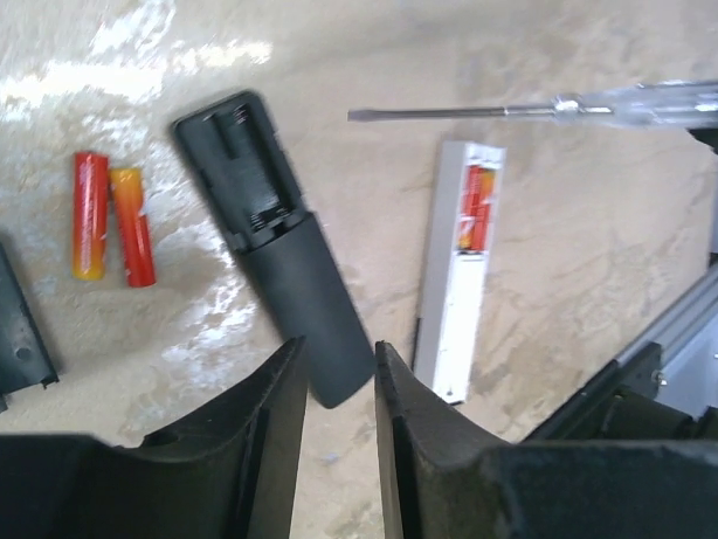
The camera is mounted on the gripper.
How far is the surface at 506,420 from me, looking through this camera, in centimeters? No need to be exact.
35 centimeters.

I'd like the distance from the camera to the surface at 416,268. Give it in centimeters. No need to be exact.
26 centimeters.

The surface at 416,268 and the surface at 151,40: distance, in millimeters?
165 millimeters.

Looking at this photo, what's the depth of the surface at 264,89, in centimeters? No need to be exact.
19 centimeters.

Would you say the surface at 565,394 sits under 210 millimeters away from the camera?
Nope.

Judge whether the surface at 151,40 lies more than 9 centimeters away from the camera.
Yep.

